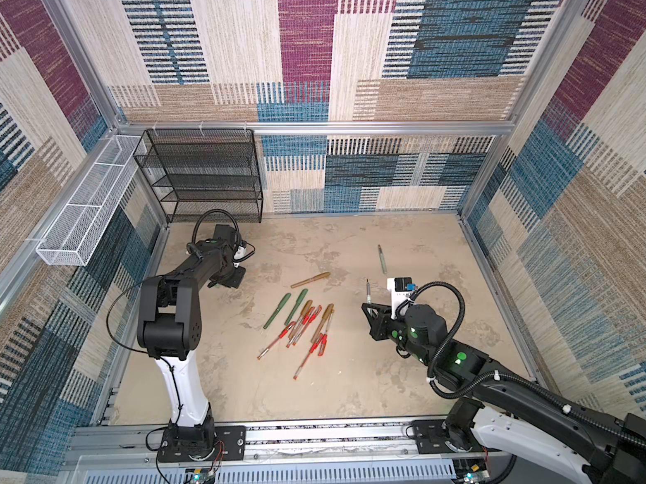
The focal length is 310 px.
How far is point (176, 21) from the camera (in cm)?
74.7
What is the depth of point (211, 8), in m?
0.727
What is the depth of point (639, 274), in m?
0.615
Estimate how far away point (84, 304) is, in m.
0.816
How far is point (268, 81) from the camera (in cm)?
86.4
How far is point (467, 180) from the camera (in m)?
1.153
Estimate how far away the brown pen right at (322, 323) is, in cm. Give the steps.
Real size ≈ 13.5 cm
Edge pixels: (312, 343), (332, 303)
Size in the image = √((332 − 312)² + (343 − 303)²) = 45 px
Depth = focal length × real size / size in the image = 310 × 13.5 / 45 = 93.0 cm
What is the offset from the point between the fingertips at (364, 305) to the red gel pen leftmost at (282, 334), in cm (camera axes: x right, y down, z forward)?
-21.4, 11.3, 13.9
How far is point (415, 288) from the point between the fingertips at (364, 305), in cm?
15.4
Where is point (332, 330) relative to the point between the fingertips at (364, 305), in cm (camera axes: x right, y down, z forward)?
-6.5, 10.3, 15.1
